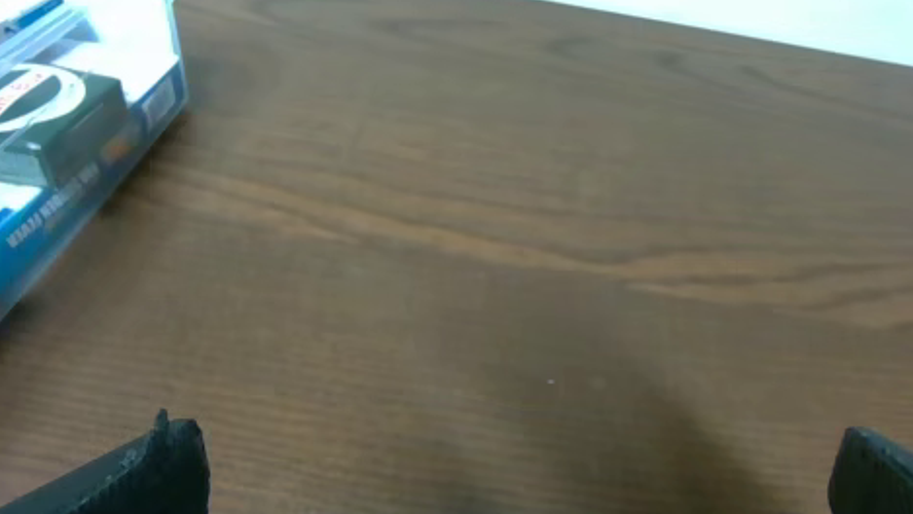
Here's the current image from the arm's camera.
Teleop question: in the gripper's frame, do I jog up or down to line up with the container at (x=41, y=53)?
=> up
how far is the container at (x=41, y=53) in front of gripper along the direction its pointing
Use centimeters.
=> 26.3cm
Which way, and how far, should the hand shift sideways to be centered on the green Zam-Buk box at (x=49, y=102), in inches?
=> left by 8.5in
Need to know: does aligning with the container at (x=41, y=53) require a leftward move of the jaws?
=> yep
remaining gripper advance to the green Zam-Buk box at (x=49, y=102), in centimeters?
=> 21.3cm
